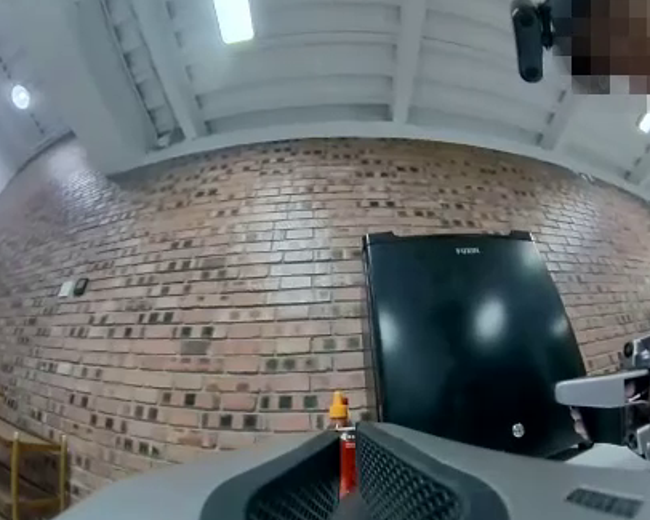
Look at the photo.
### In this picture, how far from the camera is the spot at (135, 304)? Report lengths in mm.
Around 888 mm.

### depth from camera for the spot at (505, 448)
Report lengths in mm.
Close to 227 mm.

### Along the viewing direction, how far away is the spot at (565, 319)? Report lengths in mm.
About 335 mm.

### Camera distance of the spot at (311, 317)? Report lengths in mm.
817 mm or so.

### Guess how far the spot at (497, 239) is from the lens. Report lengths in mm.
Around 466 mm.

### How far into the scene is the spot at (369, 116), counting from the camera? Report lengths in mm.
The camera is 1861 mm from the spot at (369, 116).

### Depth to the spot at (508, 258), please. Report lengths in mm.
Looks like 433 mm.

